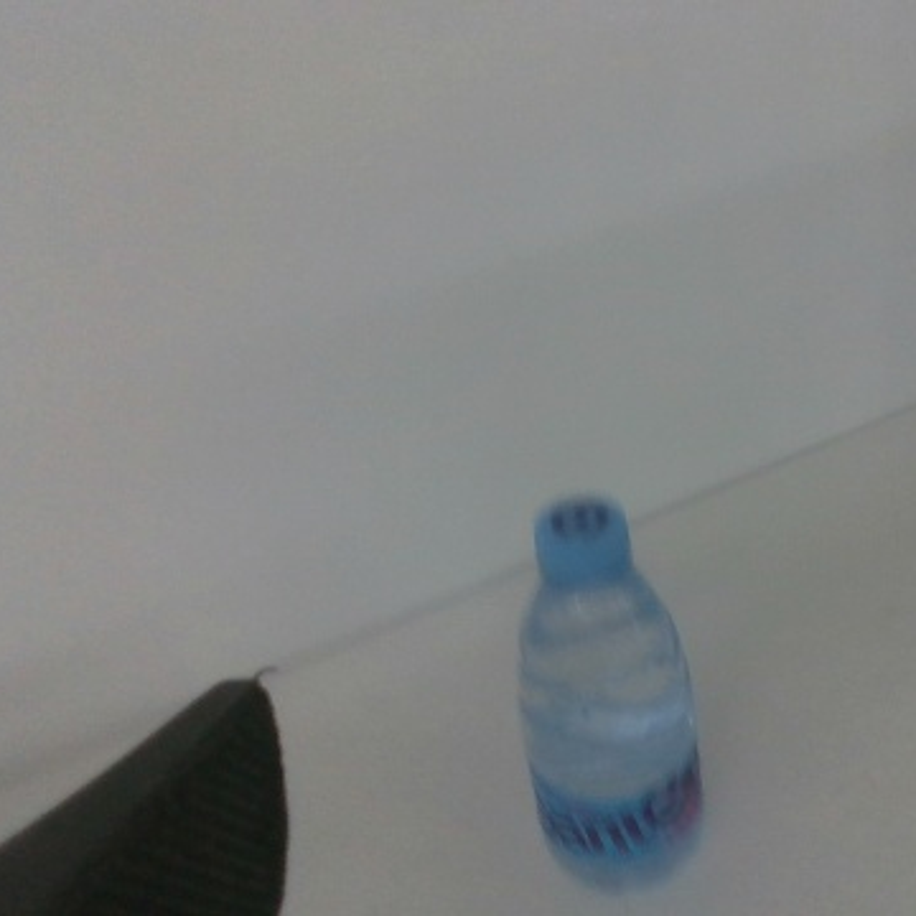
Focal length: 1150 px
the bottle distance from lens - 381 mm
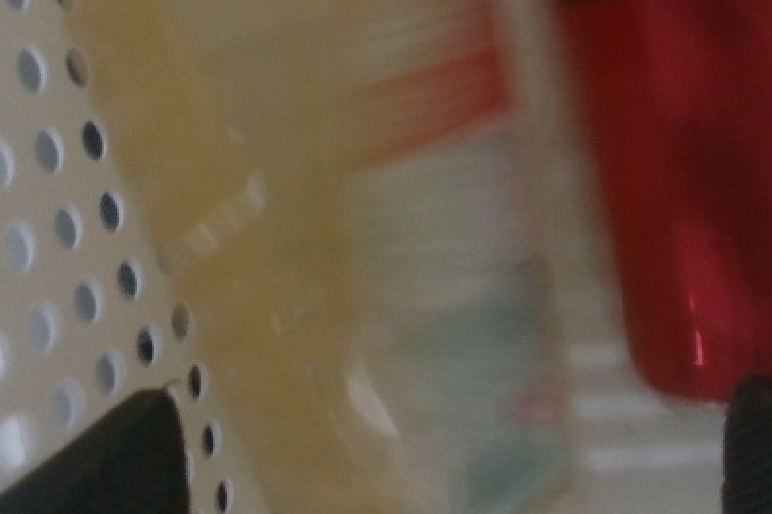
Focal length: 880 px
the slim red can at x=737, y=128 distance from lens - 175 mm
